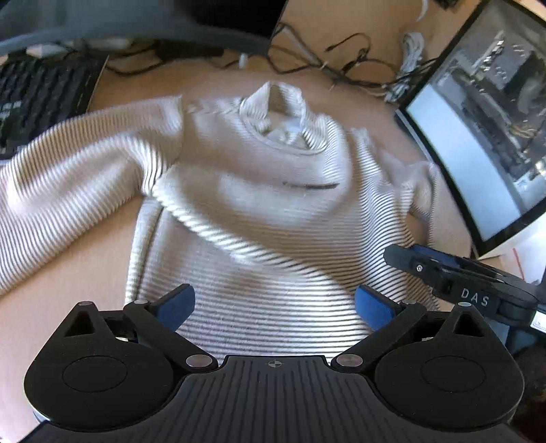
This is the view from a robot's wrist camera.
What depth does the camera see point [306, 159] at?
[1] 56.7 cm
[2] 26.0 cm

2

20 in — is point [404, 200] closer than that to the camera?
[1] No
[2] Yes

2

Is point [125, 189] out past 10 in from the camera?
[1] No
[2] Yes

1

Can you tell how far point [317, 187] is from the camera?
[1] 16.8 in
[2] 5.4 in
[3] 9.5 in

3

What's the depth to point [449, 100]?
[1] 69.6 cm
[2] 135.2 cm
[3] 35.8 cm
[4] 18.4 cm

3

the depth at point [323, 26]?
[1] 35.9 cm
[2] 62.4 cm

1

